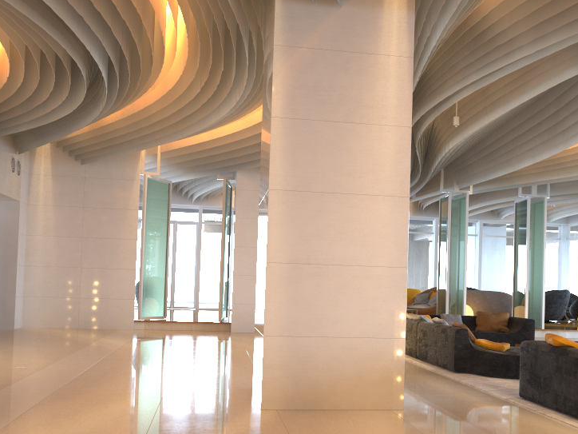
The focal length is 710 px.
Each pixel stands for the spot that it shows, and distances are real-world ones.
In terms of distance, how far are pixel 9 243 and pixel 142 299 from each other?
289 cm

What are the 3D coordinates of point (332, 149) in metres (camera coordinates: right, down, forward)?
(0.38, -0.58, 6.21)

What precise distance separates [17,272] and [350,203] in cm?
1062

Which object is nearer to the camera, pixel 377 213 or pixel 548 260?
pixel 377 213

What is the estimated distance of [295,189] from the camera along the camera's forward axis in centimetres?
614

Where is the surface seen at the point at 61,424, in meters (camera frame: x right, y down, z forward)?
(-1.65, 1.51, 5.18)

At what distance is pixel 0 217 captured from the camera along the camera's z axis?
1485cm

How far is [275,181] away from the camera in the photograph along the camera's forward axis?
6129 mm

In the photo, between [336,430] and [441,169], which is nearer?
[336,430]

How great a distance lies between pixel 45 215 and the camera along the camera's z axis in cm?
1553

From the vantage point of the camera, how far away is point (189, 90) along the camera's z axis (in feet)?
35.5

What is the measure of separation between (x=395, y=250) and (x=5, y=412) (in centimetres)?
343

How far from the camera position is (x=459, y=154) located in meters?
14.9

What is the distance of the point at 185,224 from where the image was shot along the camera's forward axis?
76.0ft

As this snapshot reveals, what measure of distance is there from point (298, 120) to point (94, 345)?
682cm

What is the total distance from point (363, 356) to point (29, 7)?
449cm

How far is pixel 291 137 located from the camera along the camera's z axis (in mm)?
6181

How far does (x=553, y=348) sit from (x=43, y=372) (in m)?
5.52

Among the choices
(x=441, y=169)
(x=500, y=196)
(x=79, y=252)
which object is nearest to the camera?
(x=79, y=252)

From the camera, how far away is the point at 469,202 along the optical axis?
20.6 metres

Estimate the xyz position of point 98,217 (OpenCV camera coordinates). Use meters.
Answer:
(-4.09, 0.01, 15.65)

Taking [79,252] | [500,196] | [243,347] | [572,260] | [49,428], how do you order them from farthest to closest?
[572,260] > [500,196] > [79,252] > [243,347] > [49,428]
